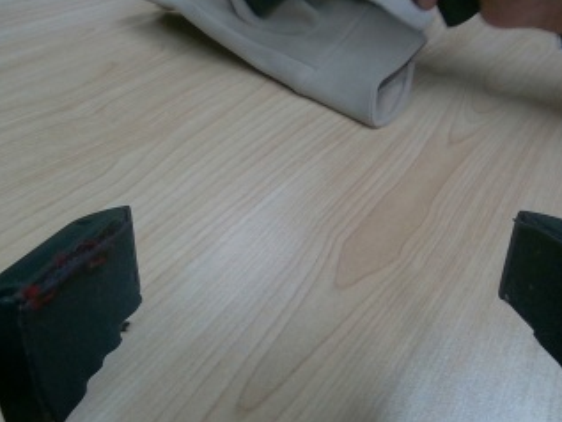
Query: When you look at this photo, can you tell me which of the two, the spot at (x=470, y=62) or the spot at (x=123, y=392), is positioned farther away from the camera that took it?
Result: the spot at (x=470, y=62)
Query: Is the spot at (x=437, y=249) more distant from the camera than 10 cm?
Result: yep
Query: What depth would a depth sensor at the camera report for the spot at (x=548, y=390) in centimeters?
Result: 13.1 cm
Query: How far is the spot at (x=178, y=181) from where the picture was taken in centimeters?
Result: 19.4 cm
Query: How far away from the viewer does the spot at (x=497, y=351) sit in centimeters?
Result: 14.0 cm
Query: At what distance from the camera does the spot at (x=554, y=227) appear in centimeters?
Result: 7.5 cm
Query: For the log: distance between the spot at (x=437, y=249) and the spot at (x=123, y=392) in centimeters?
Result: 13.6 cm
